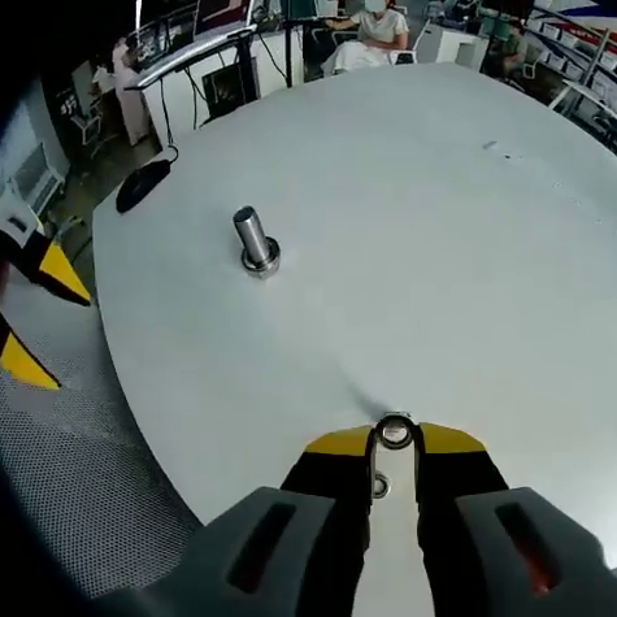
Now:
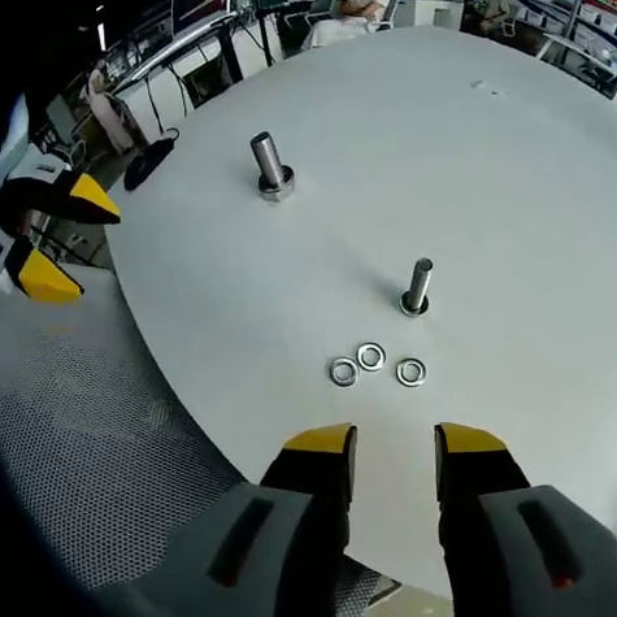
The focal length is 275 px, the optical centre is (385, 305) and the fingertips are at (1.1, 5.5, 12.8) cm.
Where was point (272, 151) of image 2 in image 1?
[256, 228]
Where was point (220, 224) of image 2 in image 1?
[200, 291]
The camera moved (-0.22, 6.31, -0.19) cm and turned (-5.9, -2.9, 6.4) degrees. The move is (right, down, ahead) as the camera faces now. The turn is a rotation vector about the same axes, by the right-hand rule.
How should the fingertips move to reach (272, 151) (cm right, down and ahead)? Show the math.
Same point in image 1: (256, 228)
Lens distortion: too large to triangulate
Estimated depth ≈ 19.1 cm
Right of the camera ≈ -9.6 cm
Down from the camera ≈ -13.0 cm
From the fingertips = (right, down, depth) − fingertips = (-9.6, -13.0, 19.1) − (1.1, 5.5, 12.8) = (-10.7, -18.5, 6.3) cm
If I closed now, would that point be between the fingertips? no
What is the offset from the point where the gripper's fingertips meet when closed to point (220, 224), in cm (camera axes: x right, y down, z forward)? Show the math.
Same point in image 1: (200, 291)
Lens distortion: too large to triangulate
Estimated depth ≈ 22.6 cm
Right of the camera ≈ -16.2 cm
Down from the camera ≈ -8.0 cm
From the fingertips = (right, down, depth) − fingertips = (-16.2, -8.0, 22.6) − (1.1, 5.5, 12.8) = (-17.3, -13.5, 9.8) cm
If I closed now, would that point be between the fingertips? no
